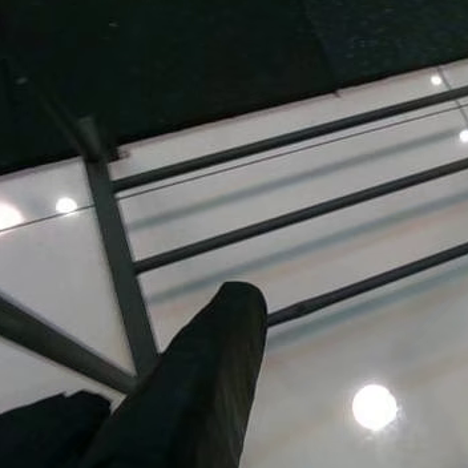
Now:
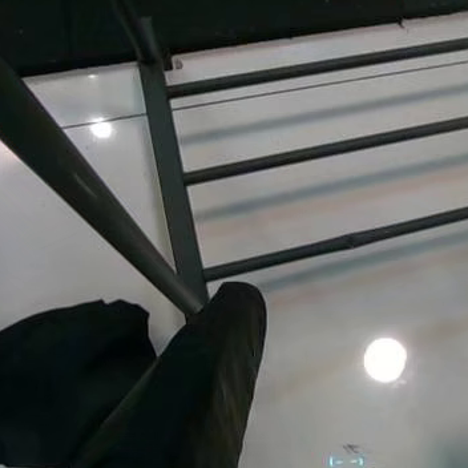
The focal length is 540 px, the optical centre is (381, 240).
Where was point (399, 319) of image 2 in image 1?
[364, 375]
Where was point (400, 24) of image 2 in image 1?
[336, 94]
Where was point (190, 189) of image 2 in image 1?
[142, 276]
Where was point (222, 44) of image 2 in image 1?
[167, 130]
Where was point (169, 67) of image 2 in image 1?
[115, 158]
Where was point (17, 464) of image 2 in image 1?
out of view
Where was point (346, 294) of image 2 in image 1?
[306, 359]
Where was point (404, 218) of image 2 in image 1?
[357, 278]
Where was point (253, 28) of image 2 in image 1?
[195, 112]
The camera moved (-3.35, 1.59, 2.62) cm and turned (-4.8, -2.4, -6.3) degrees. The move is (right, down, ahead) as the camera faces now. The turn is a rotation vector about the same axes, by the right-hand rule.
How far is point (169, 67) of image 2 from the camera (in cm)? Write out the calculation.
Match in image 1: (115, 158)
Lens distortion: small
Corrected for the turn = (115, 158) rotated by (4.8, 2.4, 6.3) degrees = (151, 85)
Disparity in x = 151 − 169 = -18 px
Pixels from centre = 151 − 381 = -230 px
Depth = (focal length × move right − pixels from centre × move ahead) / disparity = (540 × (-3.35) − (-230) × 2.62) / (-18) = (-1809 − (-602.6)) / (-18) = -1206.4 / (-18) = 67.0 cm
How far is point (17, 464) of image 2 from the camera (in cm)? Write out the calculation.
Match in image 1: out of view, so can't triangulate
Depth by eye ≈ 48.2 cm
